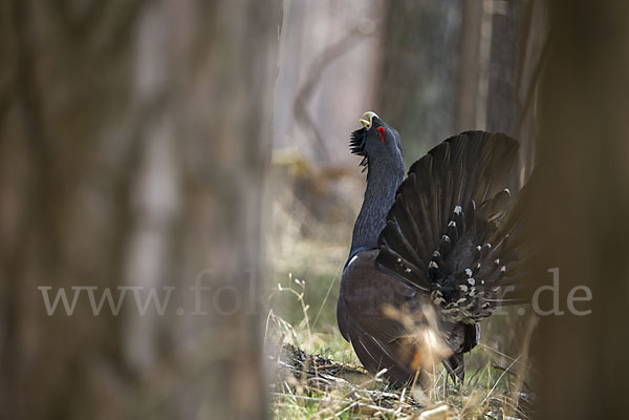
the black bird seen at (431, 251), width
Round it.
0.34 metres or so.

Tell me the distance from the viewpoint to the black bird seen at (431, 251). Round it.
Roughly 1.93 metres from the viewpoint.

